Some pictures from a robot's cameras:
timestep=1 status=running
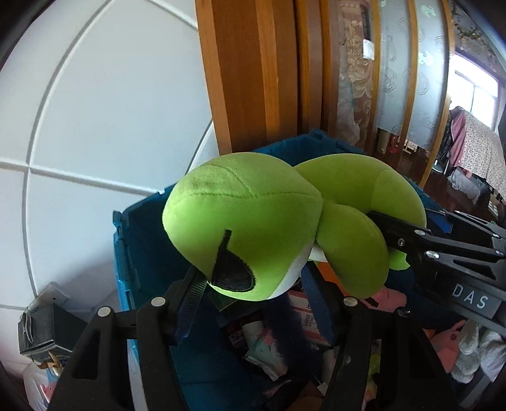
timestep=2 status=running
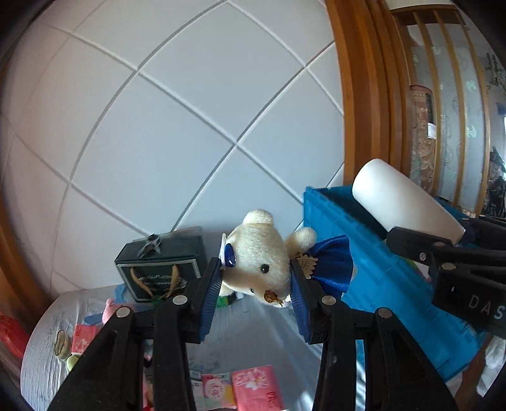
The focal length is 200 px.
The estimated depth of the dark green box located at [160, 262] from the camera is 471 millimetres.
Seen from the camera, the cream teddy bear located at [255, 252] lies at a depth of 105 millimetres.
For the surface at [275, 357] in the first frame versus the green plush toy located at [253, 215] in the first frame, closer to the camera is the green plush toy located at [253, 215] in the first frame.
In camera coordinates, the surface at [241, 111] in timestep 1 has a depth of 371 millimetres.
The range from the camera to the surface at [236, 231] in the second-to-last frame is 88 millimetres.
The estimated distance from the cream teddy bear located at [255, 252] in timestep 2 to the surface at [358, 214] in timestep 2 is 607 millimetres.
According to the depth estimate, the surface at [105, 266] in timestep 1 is 402 millimetres from the camera.
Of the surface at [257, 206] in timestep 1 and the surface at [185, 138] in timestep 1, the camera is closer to the surface at [257, 206] in timestep 1.
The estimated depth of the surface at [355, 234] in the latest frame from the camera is 315 millimetres.
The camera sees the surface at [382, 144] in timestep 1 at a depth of 2102 millimetres.
